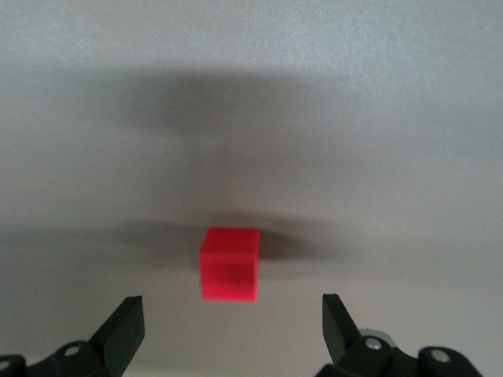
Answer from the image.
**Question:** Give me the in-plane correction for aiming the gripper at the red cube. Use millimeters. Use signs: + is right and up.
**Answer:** [-3, +20]

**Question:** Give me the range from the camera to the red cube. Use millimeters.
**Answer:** 187

